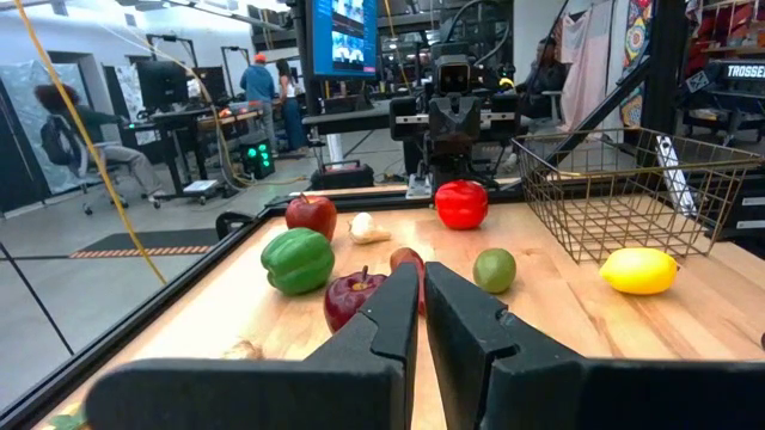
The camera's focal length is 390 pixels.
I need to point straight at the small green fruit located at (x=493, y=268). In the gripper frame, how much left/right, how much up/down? Right: 4.4 in, down: 5.8 in.
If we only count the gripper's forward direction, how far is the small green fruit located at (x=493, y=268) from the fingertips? 11.7 in.
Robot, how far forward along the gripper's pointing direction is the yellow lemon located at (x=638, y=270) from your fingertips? 10.5 in.
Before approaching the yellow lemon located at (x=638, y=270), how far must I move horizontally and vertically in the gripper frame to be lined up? Right: 10.1 in, down: 5.3 in.
